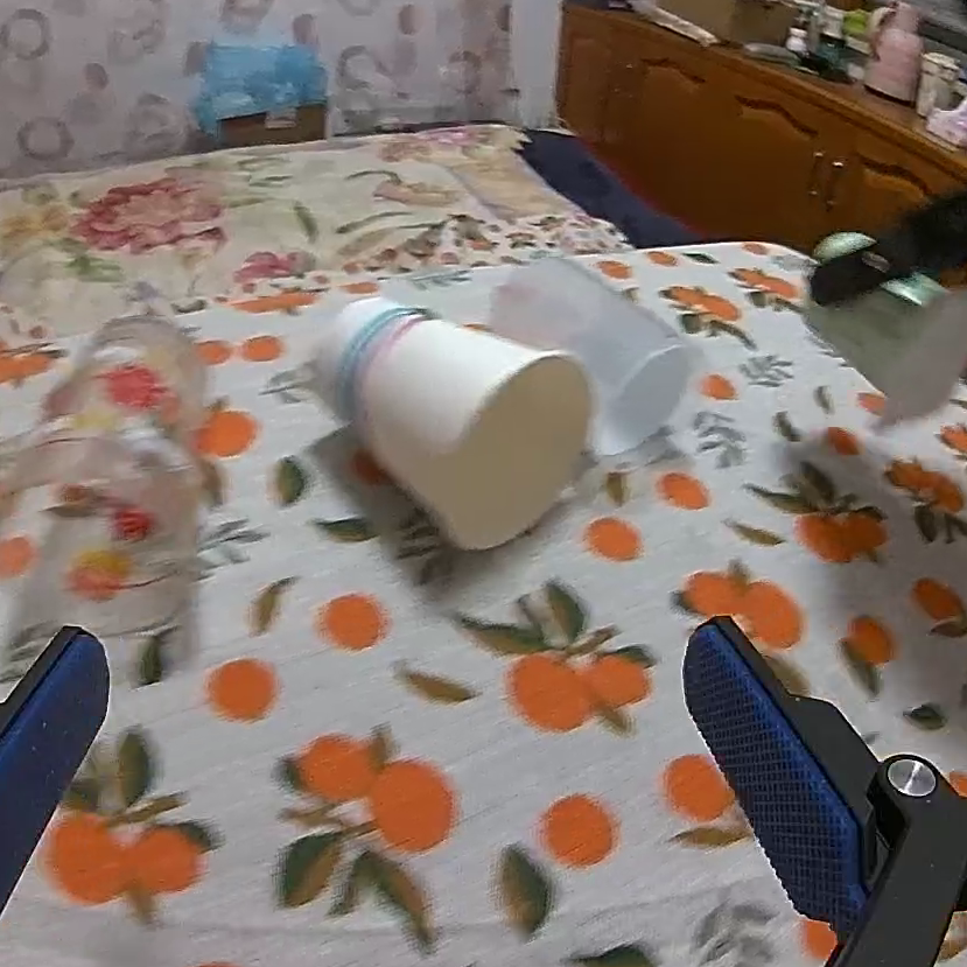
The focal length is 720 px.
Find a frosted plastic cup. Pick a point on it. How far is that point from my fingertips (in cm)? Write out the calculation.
Where the fingertips would meet: pixel (396, 615), depth ≈ 13.1 cm
Frosted plastic cup: pixel (551, 305), depth ≈ 28.1 cm
Ahead = object depth − fingertip depth = 28.1 − 13.1 = 15.0 cm
Right of the fingertips ≈ 6.2 cm
Down from the fingertips ≈ -8.4 cm
Total distance = √(ahead² + right² + down²) = √(15.0² + 6.2² + (-8.4)²) = 18.3 cm
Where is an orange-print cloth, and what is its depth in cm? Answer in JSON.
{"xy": [414, 862], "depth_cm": 16.2}
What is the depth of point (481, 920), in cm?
14.9
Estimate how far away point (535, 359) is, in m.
0.212
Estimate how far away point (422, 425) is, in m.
0.219
